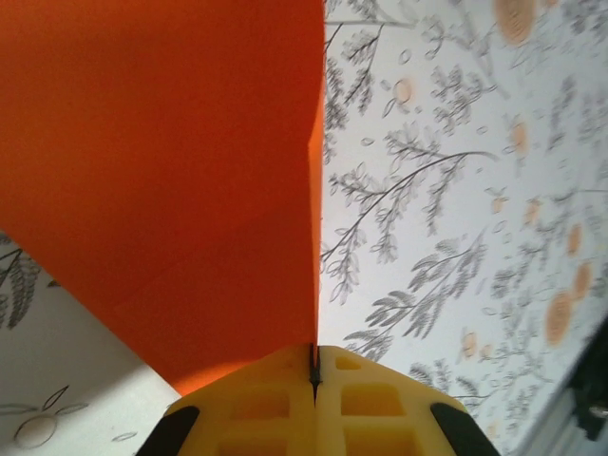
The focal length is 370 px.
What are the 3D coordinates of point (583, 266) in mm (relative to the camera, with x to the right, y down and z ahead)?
(205, 28, 271)

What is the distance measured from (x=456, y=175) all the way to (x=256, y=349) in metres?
0.122

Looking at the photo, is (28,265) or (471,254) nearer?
(28,265)

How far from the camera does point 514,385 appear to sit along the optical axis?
229mm

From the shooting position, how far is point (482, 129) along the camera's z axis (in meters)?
0.182

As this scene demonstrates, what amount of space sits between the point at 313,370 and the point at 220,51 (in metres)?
0.088

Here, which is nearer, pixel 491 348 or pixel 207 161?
pixel 207 161

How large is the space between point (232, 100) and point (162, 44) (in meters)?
0.022

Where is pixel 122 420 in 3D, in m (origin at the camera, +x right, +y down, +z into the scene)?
(-0.052, 0.054, 0.102)

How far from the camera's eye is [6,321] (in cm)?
8.6

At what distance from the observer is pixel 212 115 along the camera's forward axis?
10.5 cm

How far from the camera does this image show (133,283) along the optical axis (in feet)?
0.322

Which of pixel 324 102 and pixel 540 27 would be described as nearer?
pixel 324 102

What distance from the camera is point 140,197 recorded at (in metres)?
0.096

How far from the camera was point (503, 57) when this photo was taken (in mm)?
186

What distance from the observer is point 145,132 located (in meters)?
0.096

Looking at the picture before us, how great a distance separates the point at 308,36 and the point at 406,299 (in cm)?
11.2
